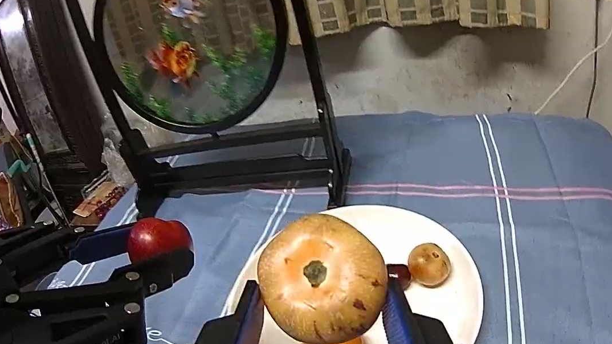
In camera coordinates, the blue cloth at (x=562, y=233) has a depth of 33.9 centimeters.
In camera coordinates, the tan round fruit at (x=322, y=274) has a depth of 10.9 centimeters.
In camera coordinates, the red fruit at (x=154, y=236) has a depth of 18.6 centimeters.
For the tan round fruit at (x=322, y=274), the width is 4.1 centimeters.
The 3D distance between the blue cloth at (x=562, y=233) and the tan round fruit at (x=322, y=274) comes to 36.0 centimeters.
